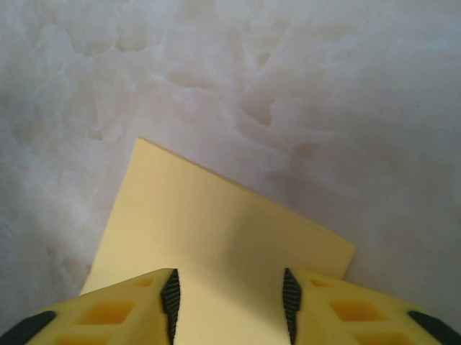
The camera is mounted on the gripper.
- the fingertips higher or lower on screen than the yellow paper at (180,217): lower
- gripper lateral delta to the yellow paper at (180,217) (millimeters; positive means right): -21
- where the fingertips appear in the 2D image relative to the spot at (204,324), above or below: above
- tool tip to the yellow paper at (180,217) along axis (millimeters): 29
